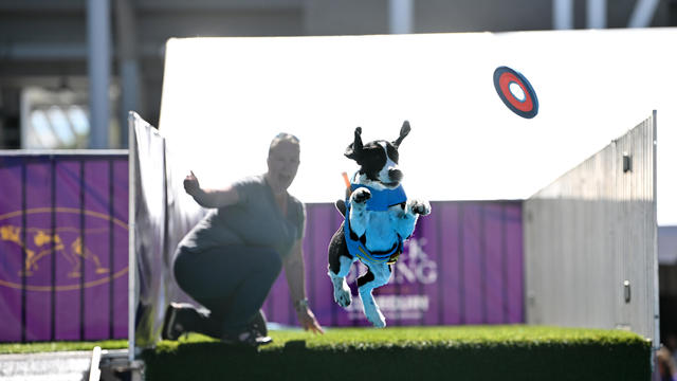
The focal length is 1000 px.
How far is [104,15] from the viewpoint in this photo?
65.8ft

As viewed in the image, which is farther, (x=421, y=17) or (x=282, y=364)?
(x=421, y=17)

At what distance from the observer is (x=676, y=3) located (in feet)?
76.8

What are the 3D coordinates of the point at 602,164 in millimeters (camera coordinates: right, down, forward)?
(2855, -280, 10805)

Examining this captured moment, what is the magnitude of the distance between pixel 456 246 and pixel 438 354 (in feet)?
12.5

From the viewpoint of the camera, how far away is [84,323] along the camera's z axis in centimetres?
1237

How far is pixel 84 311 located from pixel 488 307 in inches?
213

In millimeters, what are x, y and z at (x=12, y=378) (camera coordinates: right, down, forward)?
(-3112, 1790, 9523)

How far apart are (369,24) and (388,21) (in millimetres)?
493

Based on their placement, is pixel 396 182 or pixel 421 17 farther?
pixel 421 17

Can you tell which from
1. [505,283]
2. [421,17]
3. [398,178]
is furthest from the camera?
[421,17]

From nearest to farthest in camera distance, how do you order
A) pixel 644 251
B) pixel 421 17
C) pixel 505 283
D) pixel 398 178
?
pixel 398 178
pixel 644 251
pixel 505 283
pixel 421 17

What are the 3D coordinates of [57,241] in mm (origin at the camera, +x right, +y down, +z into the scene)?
(-3522, 643, 12523)

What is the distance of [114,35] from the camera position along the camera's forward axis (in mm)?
24688

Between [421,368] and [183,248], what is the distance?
9.11 ft

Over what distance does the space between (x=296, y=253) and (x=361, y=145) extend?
6.77 m

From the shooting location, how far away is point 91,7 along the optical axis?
2003 centimetres

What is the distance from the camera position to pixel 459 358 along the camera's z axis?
396 inches

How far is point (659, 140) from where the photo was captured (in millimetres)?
10781

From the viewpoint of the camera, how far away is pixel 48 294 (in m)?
12.4

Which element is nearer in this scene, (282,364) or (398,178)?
(398,178)

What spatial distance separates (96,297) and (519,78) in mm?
6023

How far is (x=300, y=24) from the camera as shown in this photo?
2366 cm
